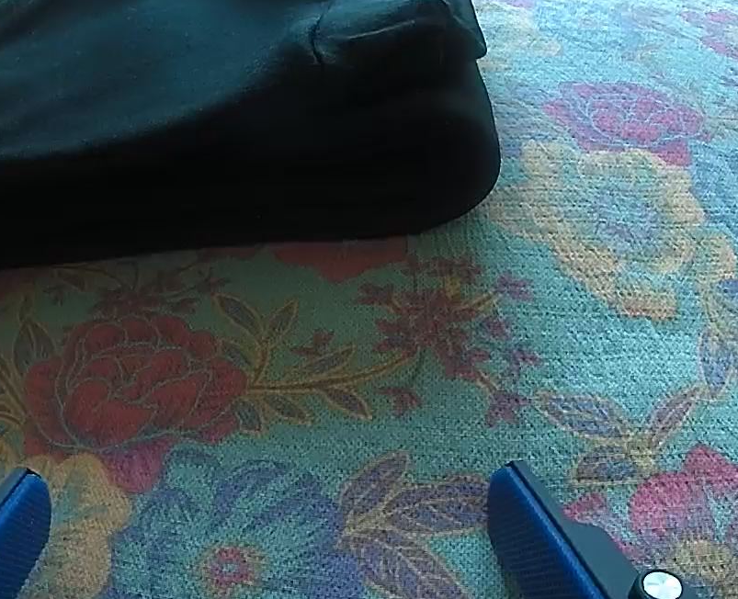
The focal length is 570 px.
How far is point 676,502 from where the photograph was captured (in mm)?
108

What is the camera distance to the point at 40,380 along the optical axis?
138 mm

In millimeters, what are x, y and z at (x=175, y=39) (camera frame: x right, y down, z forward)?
(-59, -85, 159)

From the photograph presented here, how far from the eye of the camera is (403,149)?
0.151 m

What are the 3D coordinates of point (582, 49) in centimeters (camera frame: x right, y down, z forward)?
(10.0, -11.2, 22.4)

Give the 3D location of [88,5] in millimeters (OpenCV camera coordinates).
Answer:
(-110, -124, 188)

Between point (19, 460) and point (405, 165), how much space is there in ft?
0.436

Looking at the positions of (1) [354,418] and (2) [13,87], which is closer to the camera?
(1) [354,418]

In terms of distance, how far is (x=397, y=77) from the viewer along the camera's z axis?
146 millimetres

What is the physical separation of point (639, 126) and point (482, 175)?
8.2 centimetres

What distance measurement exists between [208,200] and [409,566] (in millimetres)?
111

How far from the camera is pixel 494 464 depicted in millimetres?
118

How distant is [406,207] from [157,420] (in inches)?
3.50

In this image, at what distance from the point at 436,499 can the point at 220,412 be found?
2.16 inches

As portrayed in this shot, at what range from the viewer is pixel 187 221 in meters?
0.159

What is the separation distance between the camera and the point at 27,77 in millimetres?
163

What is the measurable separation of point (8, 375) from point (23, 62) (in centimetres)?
12.3

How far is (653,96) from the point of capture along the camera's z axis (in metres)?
0.200

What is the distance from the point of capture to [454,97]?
0.150 metres
